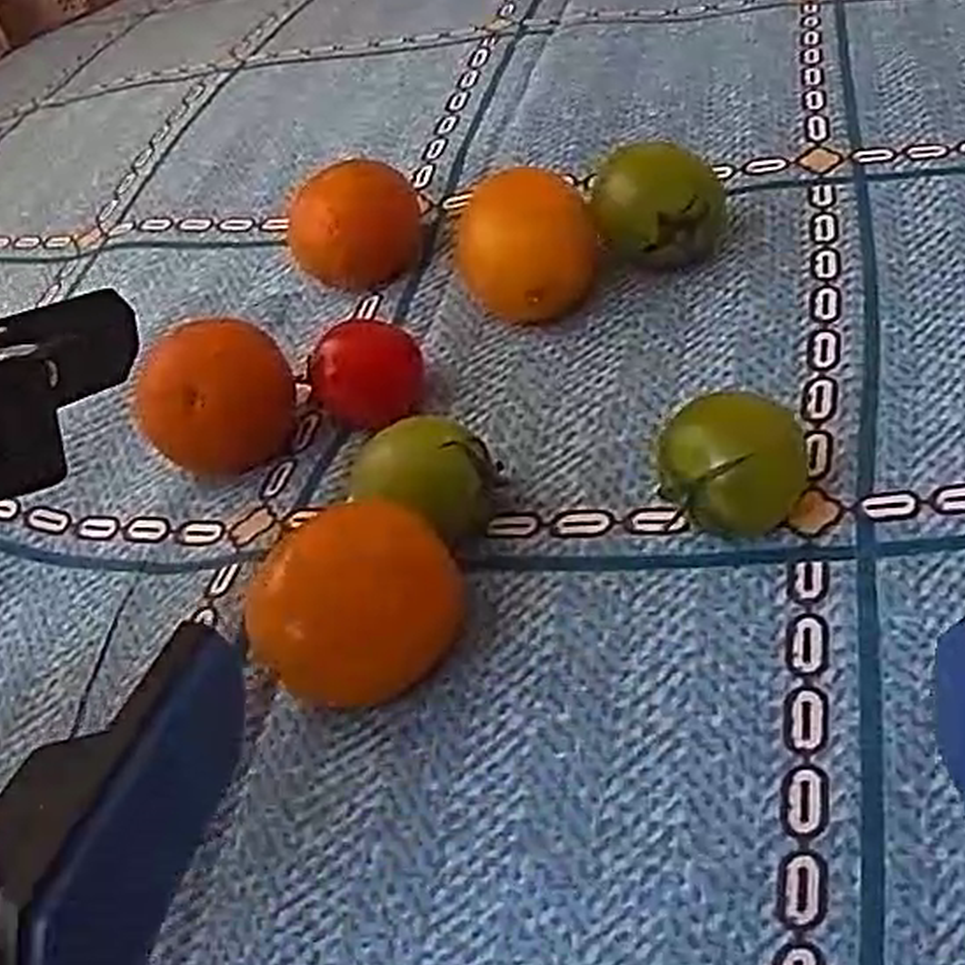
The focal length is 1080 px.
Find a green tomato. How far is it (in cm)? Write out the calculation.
Pixel: (730, 457)
Opposite edges: (660, 475), (804, 452)
Apparent span = √((804 - 660)² + (475 - 452)²) = 146 px
Real span ≈ 2.8 cm
Distance = focal length × real span / apparent span = 1080 × 2.8 / 146 = 20.7 cm
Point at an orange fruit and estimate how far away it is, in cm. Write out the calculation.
Pixel: (357, 593)
Opposite edges: (287, 534), (427, 673)
Apparent span = √((427 - 287)² + (673 - 534)²) = 197 px
Real span ≈ 3.6 cm
Distance = focal length × real span / apparent span = 1080 × 3.6 / 197 = 19.7 cm
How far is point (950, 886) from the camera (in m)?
0.15
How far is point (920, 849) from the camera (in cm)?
15.3
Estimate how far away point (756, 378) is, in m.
0.24
